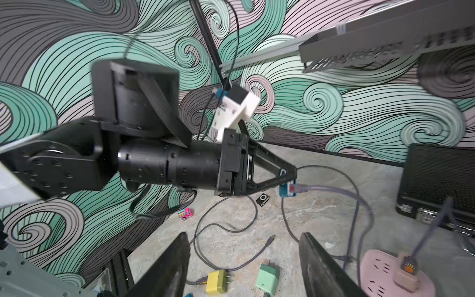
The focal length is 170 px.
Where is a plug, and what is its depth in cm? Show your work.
Position in the image: (216, 285)
Endpoints: (207, 280), (227, 283)
Apparent size = sqrt((227 - 207)^2 + (283 - 280)^2) = 20 px
True size ≈ 5.0 cm
Distance from the camera = focal length * true size / apparent size = 170 * 5.0 / 20 = 42.5 cm
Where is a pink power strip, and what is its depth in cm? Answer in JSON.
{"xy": [380, 264], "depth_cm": 32.2}
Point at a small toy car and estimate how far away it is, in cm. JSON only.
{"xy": [185, 213], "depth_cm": 65.7}
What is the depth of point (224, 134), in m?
0.17
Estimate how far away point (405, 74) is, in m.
0.42
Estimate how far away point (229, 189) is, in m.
0.16
